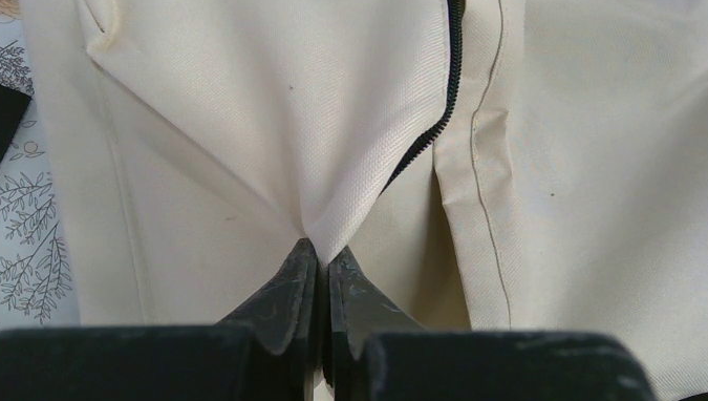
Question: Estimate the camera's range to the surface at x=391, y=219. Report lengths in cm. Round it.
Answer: 22

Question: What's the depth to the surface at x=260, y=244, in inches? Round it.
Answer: 7

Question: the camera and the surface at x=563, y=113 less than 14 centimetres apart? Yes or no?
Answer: no

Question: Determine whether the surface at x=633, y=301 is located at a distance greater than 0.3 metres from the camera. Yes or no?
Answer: no

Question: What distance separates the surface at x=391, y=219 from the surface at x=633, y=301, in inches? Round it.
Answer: 5

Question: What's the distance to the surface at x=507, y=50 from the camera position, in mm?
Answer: 191

